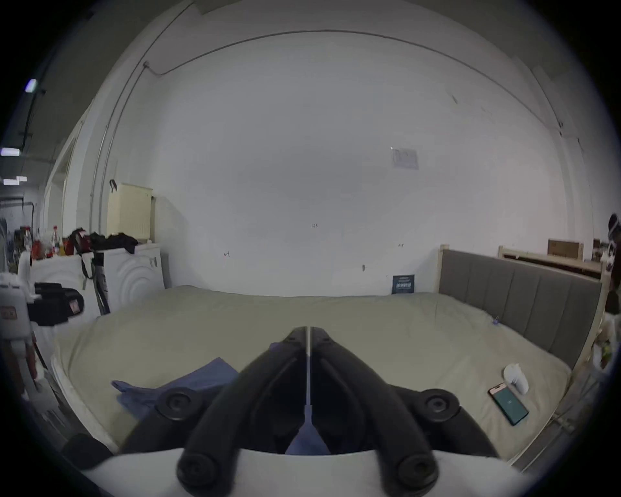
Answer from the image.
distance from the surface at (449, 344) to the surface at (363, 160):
118 cm.
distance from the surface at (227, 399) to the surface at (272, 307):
98 cm.
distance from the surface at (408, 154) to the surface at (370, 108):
47 cm.
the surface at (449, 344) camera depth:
50 cm.
